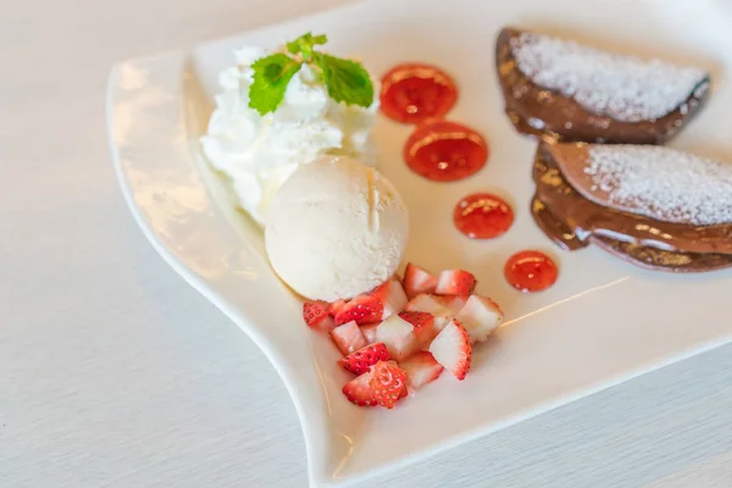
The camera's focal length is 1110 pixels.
[request] Given 30 inches, is the mint sprig at (290,62) nearer the camera than that? Return a boolean.
[reply] True
[request] Which is closer to the camera if you compare the vanilla ice cream scoop at (336,229) and the folded crepe at (594,92)?
[reply] Depth-wise, of the vanilla ice cream scoop at (336,229) and the folded crepe at (594,92), the nearer is the vanilla ice cream scoop.
[request] What's the distance to the diced strawberry at (453,349) from the camera position? Give it in inches. Roughly is fine.
[reply] The diced strawberry at (453,349) appears at a camera distance of 14 inches.
[request] Which is closest to the camera between the spot at pixel (156,290) and the spot at pixel (95,93)?
[reply] The spot at pixel (156,290) and the spot at pixel (95,93) differ in depth, and the closer of them is the spot at pixel (156,290).
[request] Relative to the camera, is the spot at pixel (721,330) farther off than the spot at pixel (486,188)? Return a boolean.
[reply] False
